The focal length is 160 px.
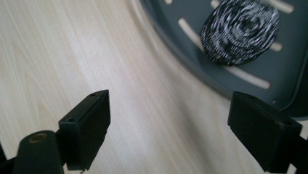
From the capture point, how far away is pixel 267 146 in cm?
6.6

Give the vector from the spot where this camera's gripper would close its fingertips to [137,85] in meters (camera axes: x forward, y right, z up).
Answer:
(0.067, -0.027, 0.008)

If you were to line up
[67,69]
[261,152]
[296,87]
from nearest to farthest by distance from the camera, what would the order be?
1. [261,152]
2. [296,87]
3. [67,69]

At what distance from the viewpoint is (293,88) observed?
0.519ft

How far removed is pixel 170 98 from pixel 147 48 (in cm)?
6.1

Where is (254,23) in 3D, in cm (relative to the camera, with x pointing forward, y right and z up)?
(12.6, 8.1, 5.1)

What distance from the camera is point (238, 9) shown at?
129 millimetres

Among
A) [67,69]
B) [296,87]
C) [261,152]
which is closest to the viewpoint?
[261,152]

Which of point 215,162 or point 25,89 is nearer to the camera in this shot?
point 215,162

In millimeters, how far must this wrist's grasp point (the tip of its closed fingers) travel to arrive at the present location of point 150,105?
68

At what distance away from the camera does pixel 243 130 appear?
80 mm

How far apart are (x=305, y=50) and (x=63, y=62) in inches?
10.43

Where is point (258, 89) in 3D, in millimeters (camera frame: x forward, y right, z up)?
(163, 109, -3)

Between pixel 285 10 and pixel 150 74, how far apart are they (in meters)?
0.15

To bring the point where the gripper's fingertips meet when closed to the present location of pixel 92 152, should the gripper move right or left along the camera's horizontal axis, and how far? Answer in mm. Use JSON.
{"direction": "left", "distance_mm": 37}

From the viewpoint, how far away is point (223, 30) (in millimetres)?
133

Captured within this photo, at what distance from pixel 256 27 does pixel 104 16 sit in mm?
157

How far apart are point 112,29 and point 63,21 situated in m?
0.07

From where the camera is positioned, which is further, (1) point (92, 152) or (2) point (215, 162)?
(2) point (215, 162)

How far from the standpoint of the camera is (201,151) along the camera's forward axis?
0.17 m

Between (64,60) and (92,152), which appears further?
(64,60)

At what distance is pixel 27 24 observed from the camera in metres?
0.20

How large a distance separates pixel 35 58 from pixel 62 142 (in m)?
0.18

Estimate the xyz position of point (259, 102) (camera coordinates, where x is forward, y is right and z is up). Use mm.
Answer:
(76, 51, -8)

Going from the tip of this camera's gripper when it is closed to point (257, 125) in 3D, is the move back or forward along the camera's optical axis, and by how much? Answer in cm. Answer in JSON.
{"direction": "back", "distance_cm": 4.1}

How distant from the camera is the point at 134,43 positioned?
0.18 metres

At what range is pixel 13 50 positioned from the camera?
0.657 ft
